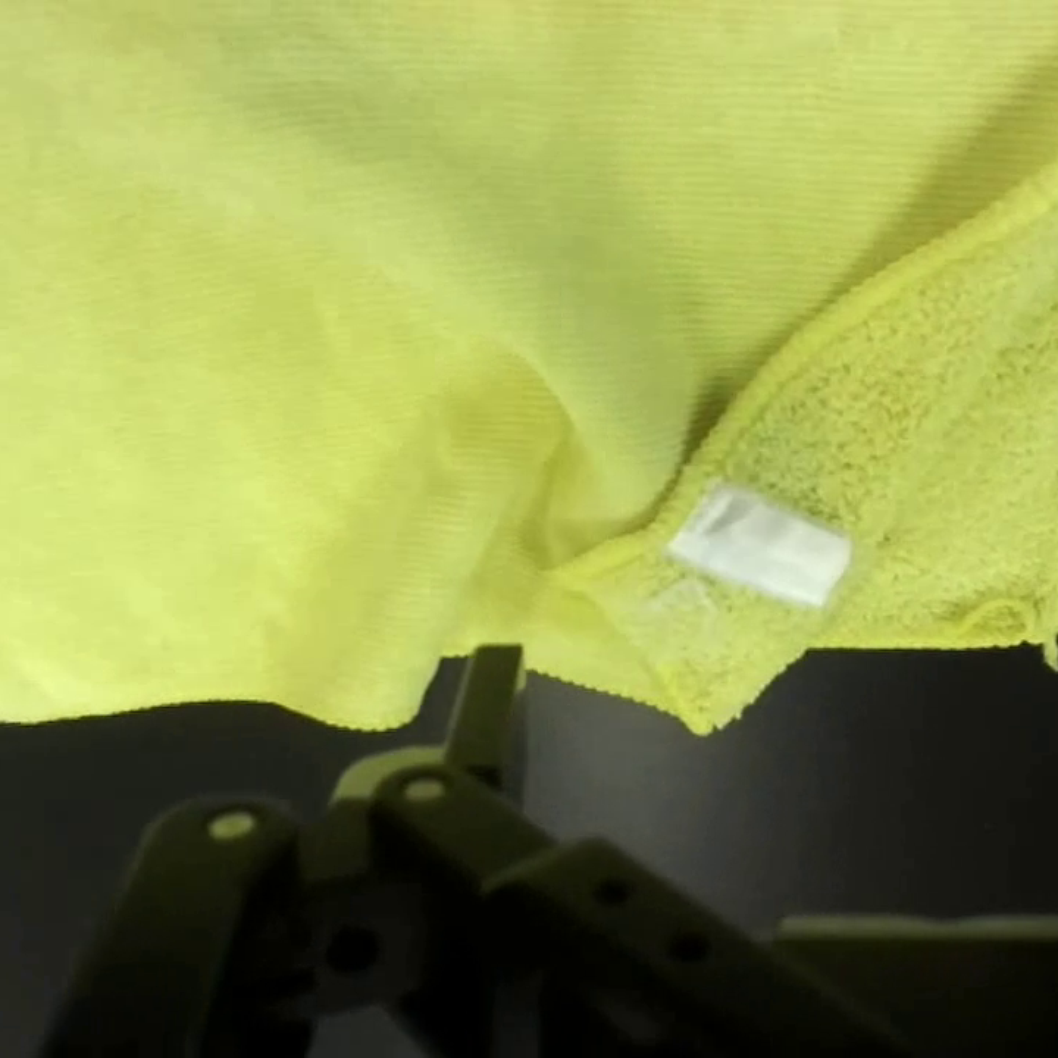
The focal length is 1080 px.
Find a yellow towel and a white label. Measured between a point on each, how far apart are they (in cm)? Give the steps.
Yellow towel: at (278, 347), depth ≈ 21.7 cm
White label: at (748, 541), depth ≈ 21.4 cm
Offset in the image plane ≈ 10.2 cm
Depth offset = 21.7 - 21.4 = 0.3 cm
Total distance = √(offset in the image plane² + depth offset²) = √(10.2² + 0.3²) = 10.2 cm
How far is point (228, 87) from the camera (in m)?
0.190
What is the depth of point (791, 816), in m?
0.287
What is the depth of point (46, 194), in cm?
20.5
